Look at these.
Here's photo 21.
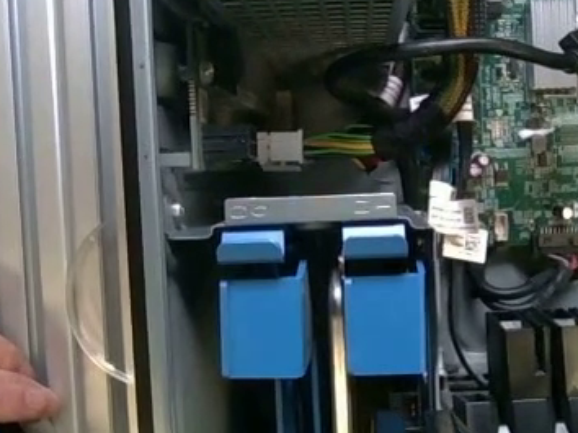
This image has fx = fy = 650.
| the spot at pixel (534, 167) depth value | 29.2 cm. |
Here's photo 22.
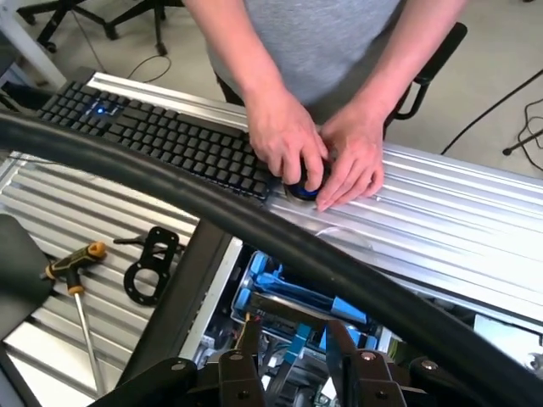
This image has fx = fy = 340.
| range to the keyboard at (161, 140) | 52.0 cm. |
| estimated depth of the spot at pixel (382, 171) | 44.9 cm. |
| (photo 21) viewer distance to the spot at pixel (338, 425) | 17.8 cm. |
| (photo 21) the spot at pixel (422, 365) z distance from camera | 16.8 cm. |
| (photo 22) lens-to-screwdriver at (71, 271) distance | 46.0 cm. |
